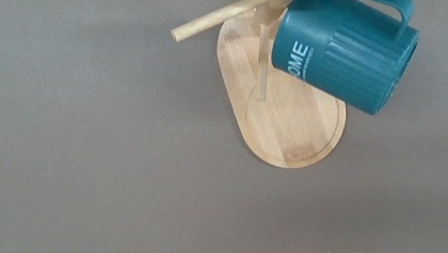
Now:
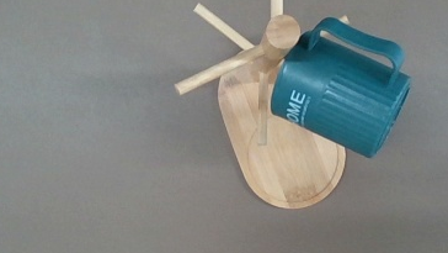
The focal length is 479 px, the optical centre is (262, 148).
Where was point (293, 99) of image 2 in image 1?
[295, 51]
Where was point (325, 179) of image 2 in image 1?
[324, 139]
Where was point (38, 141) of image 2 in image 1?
[31, 90]
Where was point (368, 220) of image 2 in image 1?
[366, 182]
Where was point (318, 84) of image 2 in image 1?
[321, 36]
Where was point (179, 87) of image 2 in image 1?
[175, 32]
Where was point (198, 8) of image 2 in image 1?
out of view
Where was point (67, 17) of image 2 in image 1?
out of view
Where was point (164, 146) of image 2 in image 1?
[160, 99]
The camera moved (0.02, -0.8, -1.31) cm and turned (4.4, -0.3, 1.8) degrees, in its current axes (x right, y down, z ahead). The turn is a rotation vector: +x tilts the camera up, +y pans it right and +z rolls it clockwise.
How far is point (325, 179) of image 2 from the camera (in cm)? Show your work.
Same point in image 1: (324, 139)
Lens distortion: small
Corrected for the turn = (324, 139) rotated by (-4.4, 0.3, -1.8) degrees = (327, 174)
Parallax in y = 174 - 179 = -5 px, too small to triangulate
Depth by eye ≈ 62.9 cm
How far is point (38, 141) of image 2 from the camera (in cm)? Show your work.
Same point in image 1: (31, 90)
Lens distortion: small
Corrected for the turn = (31, 90) rotated by (-4.4, 0.3, -1.8) degrees = (34, 134)
Parallax in y = 134 - 141 = -7 px, too small to triangulate
Depth by eye ≈ 60.6 cm
